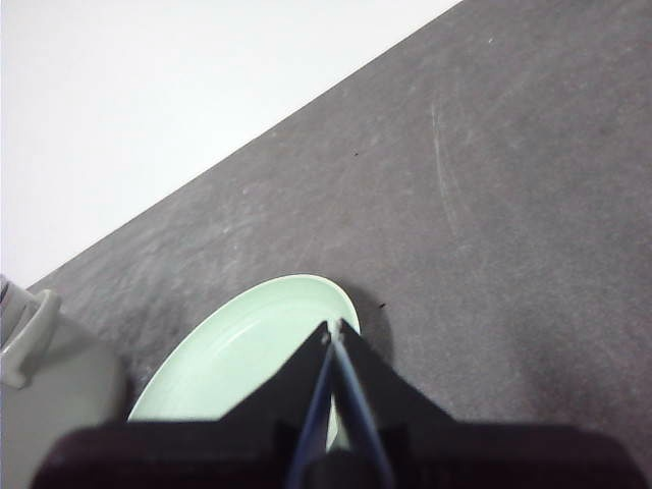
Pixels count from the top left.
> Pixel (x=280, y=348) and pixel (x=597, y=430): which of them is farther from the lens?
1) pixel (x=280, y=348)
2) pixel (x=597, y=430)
1)
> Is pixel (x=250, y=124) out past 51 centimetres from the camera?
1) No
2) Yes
2)
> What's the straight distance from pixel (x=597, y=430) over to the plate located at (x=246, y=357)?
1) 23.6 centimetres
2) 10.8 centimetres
1)
